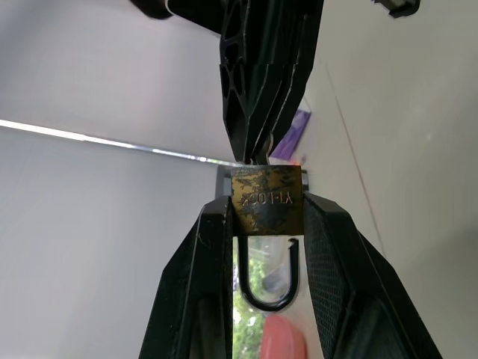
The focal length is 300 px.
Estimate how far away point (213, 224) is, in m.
0.077
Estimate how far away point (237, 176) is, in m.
0.099
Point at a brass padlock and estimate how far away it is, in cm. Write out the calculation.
Location: (267, 196)
Edge pixels: (232, 201), (303, 199)
Size in pixels = sqrt((303 - 232)**2 + (201 - 199)**2) = 71 px
Physical size ~ 2.3 cm
Distance from the camera = focal length * physical size / size in pixels = 300 * 2.3 / 71 = 9.7 cm
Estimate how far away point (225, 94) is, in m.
0.117
